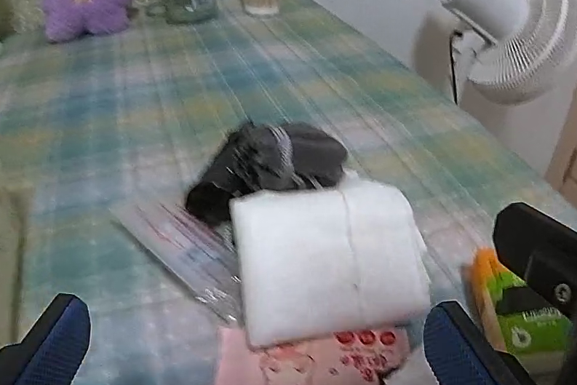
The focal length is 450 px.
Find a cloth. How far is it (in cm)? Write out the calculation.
Position in the image: (328, 259)
Opposite edges: (321, 190), (341, 330)
Size in the image = sqrt((341 - 321)**2 + (330 - 190)**2) = 141 px
Real size ~ 6.7 cm
Distance = focal length * real size / size in the image = 450 * 6.7 / 141 = 21.4 cm
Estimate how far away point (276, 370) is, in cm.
18.8
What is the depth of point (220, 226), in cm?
27.5
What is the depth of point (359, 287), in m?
0.195
